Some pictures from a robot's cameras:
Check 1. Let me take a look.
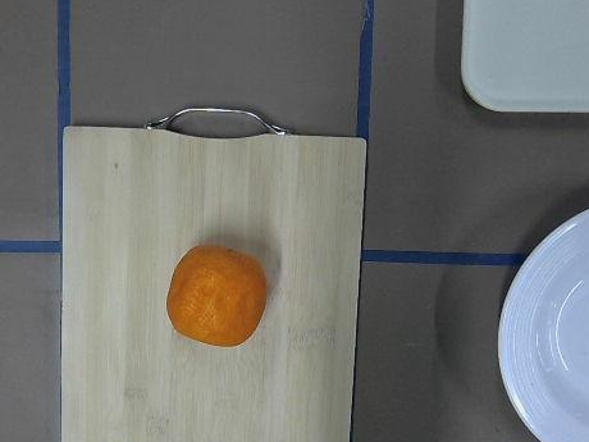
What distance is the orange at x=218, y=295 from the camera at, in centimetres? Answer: Around 41.1 cm
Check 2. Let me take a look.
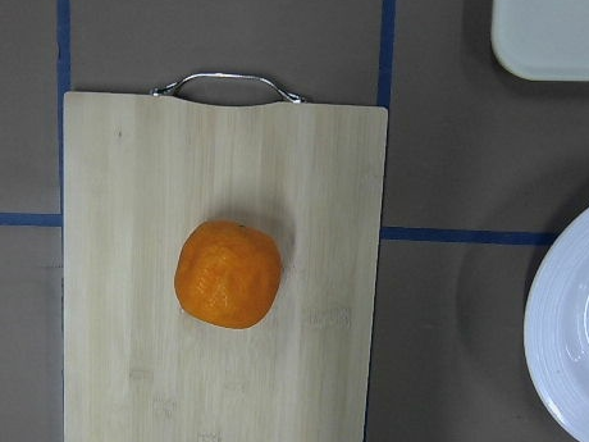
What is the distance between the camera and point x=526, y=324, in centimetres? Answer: Around 44.0 cm
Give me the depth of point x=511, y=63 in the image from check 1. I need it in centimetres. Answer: Around 47.9 cm
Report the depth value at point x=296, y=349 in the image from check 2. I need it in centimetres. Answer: Around 46.3 cm
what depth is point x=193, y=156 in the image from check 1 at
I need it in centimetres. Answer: Around 47.5 cm
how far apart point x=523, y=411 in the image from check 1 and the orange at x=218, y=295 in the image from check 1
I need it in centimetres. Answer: Around 25.8 cm
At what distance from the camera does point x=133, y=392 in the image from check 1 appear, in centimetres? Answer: Around 48.4 cm
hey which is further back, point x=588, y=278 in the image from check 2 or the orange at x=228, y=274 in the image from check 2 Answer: Point x=588, y=278 in the image from check 2
